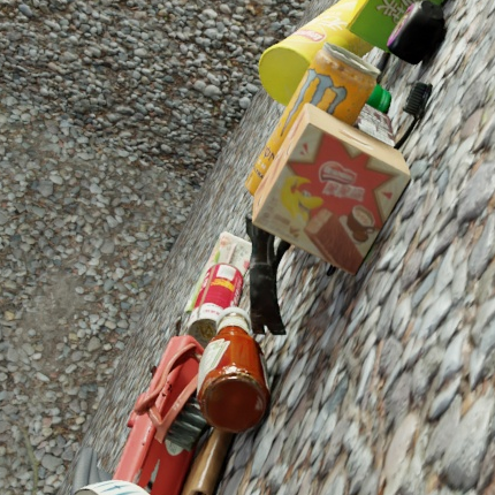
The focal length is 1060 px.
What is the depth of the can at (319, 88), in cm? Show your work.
Edges: (341, 47), (253, 196)
Real span ≈ 14.9 cm
Span in the image = √((341 - 253)² + (196 - 47)²) = 173 px
Depth = focal length × real span / span in the image = 1060 × 14.9 / 173 = 91.3 cm
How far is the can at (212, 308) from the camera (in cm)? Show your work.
Edges: (231, 265), (201, 345)
Real span ≈ 10.9 cm
Span in the image = √((231 - 201)² + (345 - 265)²) = 85 px
Depth = focal length × real span / span in the image = 1060 × 10.9 / 85 = 135.9 cm
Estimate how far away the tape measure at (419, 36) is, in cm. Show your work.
Edges: (436, 4), (402, 60)
Real span ≈ 6.2 cm
Span in the image = √((436 - 402)² + (60 - 4)²) = 66 px
Depth = focal length × real span / span in the image = 1060 × 6.2 / 66 = 99.6 cm
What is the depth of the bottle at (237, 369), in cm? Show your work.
Edges: (225, 310), (252, 428)
Real span ≈ 11.1 cm
Span in the image = √((252 - 225)² + (428 - 310)²) = 121 px
Depth = focal length × real span / span in the image = 1060 × 11.1 / 121 = 97.2 cm
